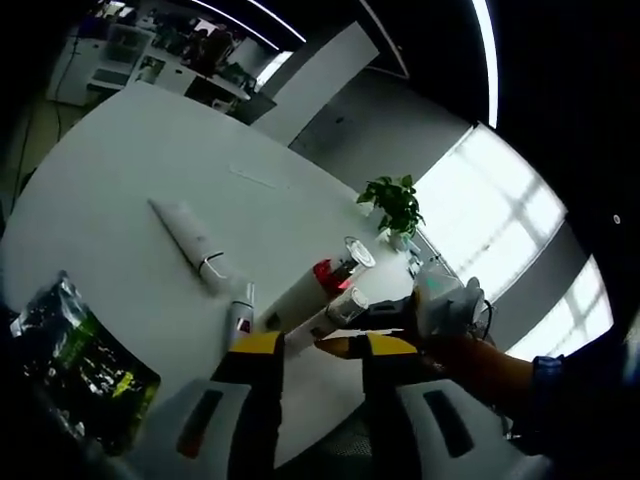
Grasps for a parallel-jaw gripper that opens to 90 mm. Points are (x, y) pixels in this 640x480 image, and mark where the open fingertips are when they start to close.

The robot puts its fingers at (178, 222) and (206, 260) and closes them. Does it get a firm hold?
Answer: No

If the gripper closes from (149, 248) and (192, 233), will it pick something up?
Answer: No

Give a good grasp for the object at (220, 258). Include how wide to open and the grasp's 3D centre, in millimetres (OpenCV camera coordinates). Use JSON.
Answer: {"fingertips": [[173, 256], [208, 229]], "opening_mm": 88, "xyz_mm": [-184, 3, 255]}

